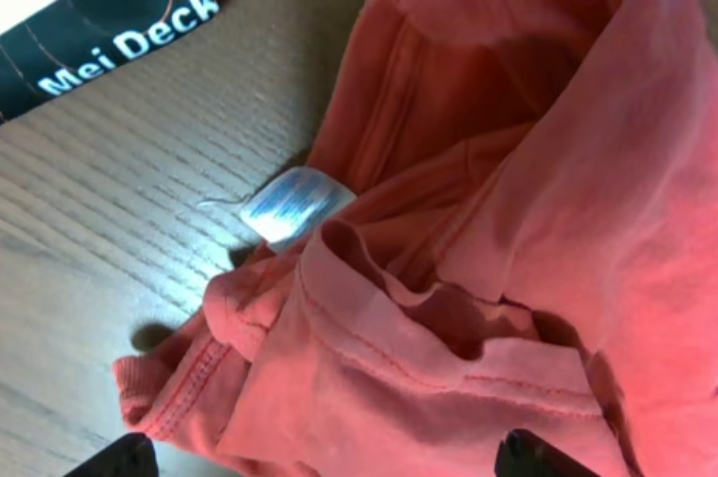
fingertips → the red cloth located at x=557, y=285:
3 inches
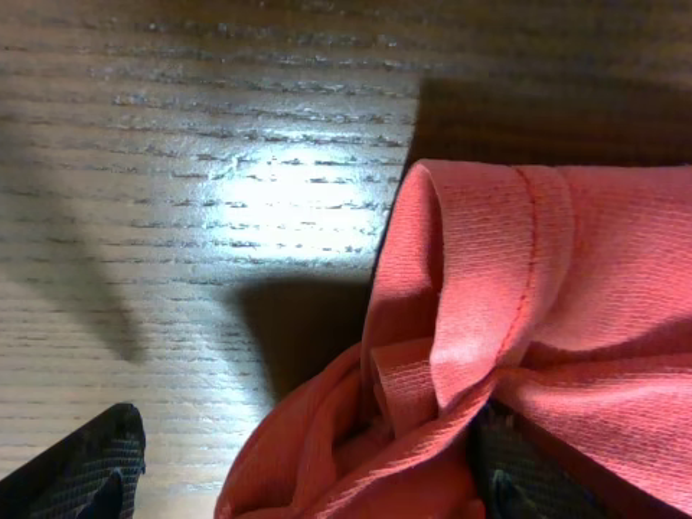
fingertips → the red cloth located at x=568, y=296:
2 inches
